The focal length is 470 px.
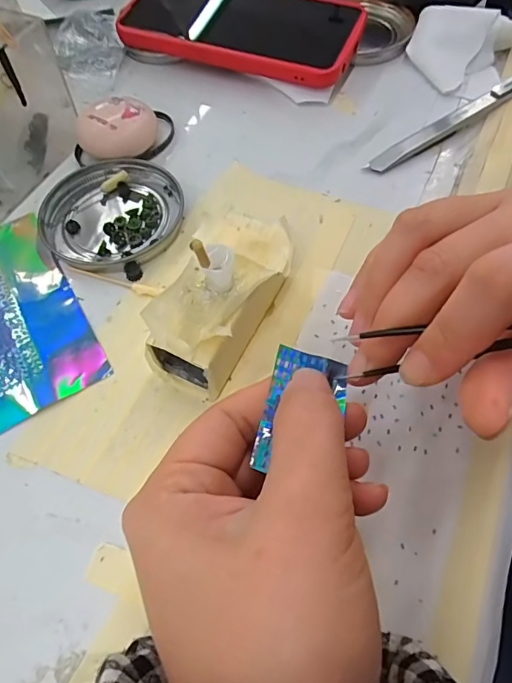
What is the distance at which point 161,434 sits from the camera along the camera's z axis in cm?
20.6

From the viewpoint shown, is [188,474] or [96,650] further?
[96,650]

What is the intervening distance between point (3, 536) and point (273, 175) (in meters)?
0.23

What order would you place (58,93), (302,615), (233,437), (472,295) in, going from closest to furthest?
(302,615) < (472,295) < (233,437) < (58,93)

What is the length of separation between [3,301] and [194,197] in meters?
0.12

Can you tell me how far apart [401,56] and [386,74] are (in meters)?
0.02

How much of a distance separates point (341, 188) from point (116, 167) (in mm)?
136

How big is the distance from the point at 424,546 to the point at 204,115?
0.28 metres

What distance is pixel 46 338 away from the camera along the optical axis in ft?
0.75

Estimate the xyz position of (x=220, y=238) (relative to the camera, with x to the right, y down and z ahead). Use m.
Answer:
(-0.016, -0.048, 0.217)

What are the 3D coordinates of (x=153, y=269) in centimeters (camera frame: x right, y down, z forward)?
(-5.5, -3.8, 25.0)

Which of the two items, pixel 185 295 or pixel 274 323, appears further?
pixel 274 323

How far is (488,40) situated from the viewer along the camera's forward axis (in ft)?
1.03

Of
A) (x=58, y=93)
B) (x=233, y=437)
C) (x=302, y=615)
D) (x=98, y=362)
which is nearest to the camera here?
(x=302, y=615)

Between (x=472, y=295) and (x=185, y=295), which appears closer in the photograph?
(x=472, y=295)

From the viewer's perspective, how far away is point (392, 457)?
0.639ft

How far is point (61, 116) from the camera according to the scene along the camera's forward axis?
299 millimetres

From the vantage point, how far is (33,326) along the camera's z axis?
233 mm

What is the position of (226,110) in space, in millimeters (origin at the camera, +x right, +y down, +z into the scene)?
(-20, -155, 314)

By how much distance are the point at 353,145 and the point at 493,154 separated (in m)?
0.08

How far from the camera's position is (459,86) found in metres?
0.31

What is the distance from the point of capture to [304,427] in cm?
12.9

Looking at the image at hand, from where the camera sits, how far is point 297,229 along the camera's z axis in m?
0.26
